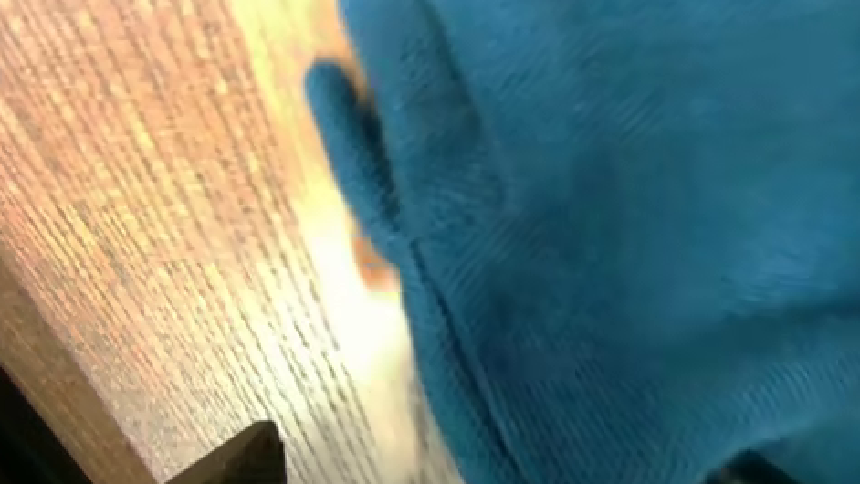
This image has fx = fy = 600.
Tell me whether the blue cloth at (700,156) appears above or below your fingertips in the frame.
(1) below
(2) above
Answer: (2) above
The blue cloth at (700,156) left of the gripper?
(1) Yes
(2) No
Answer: (2) No
